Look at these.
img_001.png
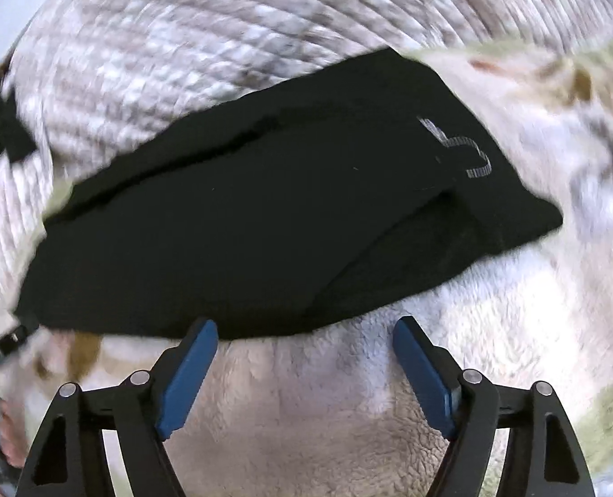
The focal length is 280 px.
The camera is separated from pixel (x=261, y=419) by 113 millimeters.
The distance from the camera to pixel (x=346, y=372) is 117 millimeters.
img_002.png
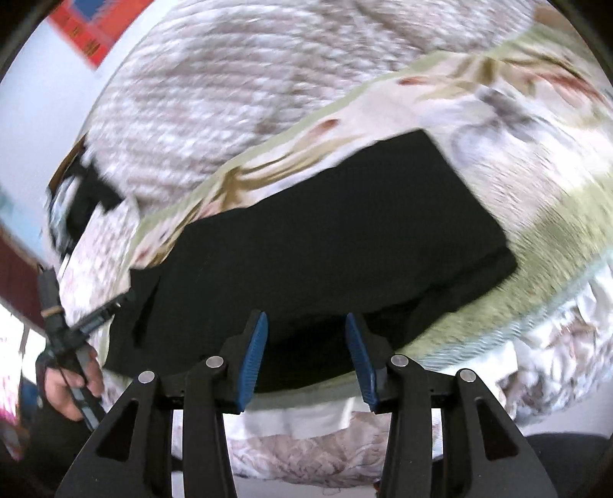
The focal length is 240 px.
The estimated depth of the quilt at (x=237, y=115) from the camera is 459 millimeters.
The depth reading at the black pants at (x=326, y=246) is 159 millimeters.
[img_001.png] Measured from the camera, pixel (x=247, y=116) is 269 millimeters away.
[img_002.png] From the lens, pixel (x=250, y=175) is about 399 millimeters away.
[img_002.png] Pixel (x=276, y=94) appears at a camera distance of 414 millimeters.
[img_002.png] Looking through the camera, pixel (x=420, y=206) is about 143 millimeters away.
